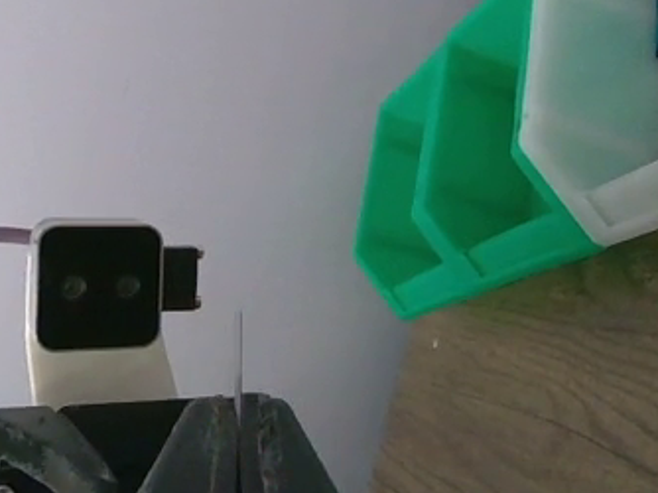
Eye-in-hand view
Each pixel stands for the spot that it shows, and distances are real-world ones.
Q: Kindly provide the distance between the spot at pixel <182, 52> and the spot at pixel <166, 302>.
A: 483 millimeters
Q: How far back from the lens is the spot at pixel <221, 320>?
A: 710 millimeters
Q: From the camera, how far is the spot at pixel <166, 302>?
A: 263 millimeters
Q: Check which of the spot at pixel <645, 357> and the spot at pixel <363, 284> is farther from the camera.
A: the spot at pixel <363, 284>
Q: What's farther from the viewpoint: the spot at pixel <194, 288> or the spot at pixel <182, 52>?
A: the spot at pixel <182, 52>
